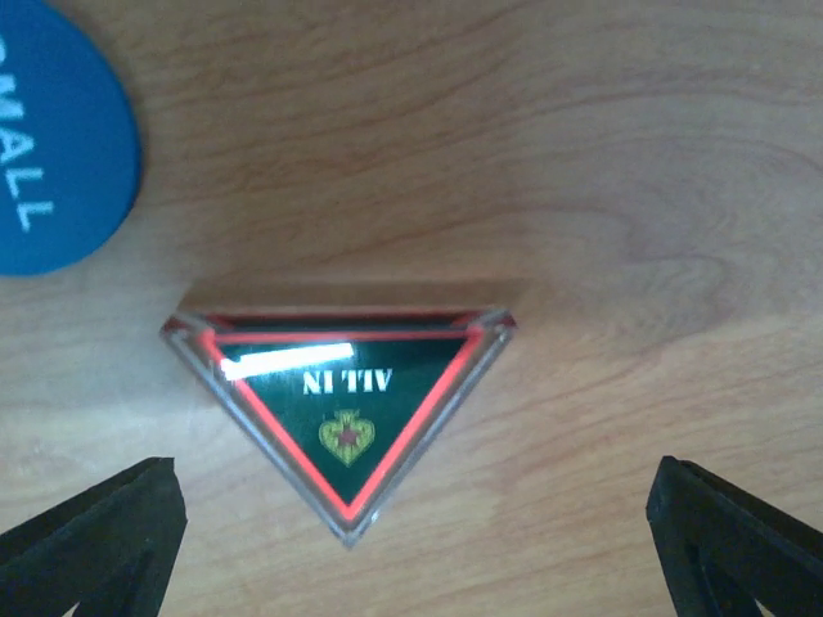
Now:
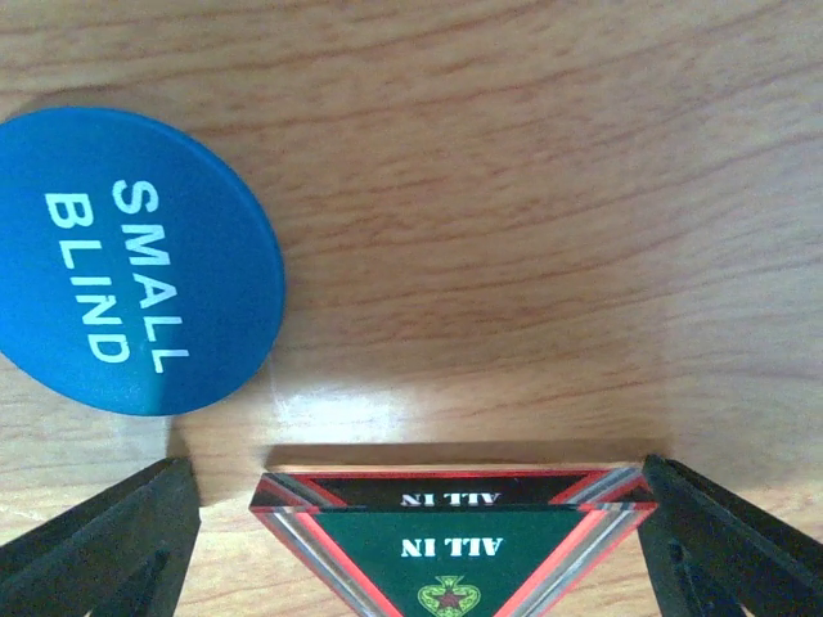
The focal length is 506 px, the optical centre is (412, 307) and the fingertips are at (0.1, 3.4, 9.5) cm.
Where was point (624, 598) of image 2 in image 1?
[488, 441]
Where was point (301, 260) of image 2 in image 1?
[151, 115]
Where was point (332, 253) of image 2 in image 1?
[178, 109]
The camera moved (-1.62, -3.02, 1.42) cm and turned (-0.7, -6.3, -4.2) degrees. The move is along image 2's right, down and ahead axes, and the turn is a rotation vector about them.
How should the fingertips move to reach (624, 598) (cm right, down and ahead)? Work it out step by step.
Match in image 1: (488, 441)
Lens distortion: small
With the camera's turn undone = (488, 441) rotated by (0.7, 6.3, 4.2) degrees = (536, 445)
Parallax in y = 445 - 598 = -153 px
Pixels from centre = 445 - 307 = 138 px
Depth = (focal length × move down - pixels from centre × move ahead) / parallax = (506 × (-3.02) - 138 × 1.42) / (-153) = (-1528.12 - 195.96) / (-153) = -1724.08 / (-153) = 11.3 cm
Right of the camera = (x - centre x) × depth / focal length = (624 - 412) × 11.3 / 506 = 4.7 cm
Down from the camera = (y - centre y) × depth / focal length = (598 - 307) × 11.3 / 506 = 6.5 cm
Offset = (right, down, depth) - fingertips = (4.7, 6.5, 11.3) - (0.1, 3.4, 9.5) = (4.6, 3.1, 1.8) cm
If I closed now, would that point be between the fingertips? no
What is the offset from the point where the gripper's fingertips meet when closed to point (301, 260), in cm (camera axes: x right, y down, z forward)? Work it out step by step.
Match in image 1: (151, 115)
Lens distortion: small
With the camera's turn undone = (151, 115) rotated by (0.7, 6.3, 4.2) degrees = (231, 101)
Parallax in y = 101 - 260 = -159 px
Pixels from centre = 101 - 307 = -206 px
Depth = (focal length × move down - pixels from centre × move ahead) / parallax = (506 × (-3.02) - (-206) × 1.42) / (-159) = (-1528.12 - (-292.52)) / (-159) = -1235.6 / (-159) = 7.8 cm
Right of the camera = (x - centre x) × depth / focal length = (301 - 412) × 7.8 / 506 = -1.7 cm
Down from the camera = (y - centre y) × depth / focal length = (260 - 307) × 7.8 / 506 = -0.7 cm
Offset = (right, down, depth) - fingertips = (-1.7, -0.7, 7.8) - (0.1, 3.4, 9.5) = (-1.8, -4.1, -1.7) cm
If I closed now, would that point be between the fingertips? no
